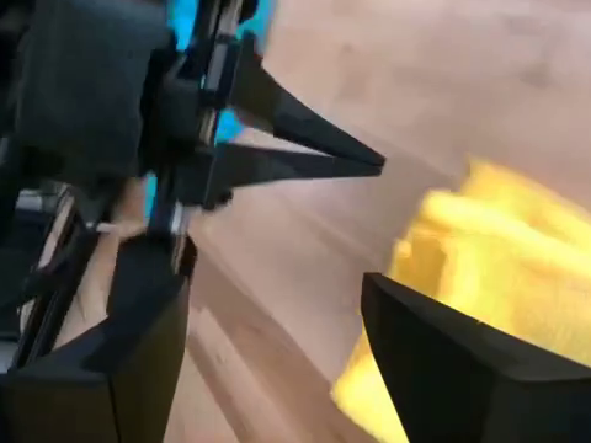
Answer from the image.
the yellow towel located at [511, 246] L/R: right
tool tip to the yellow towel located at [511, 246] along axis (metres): 0.067
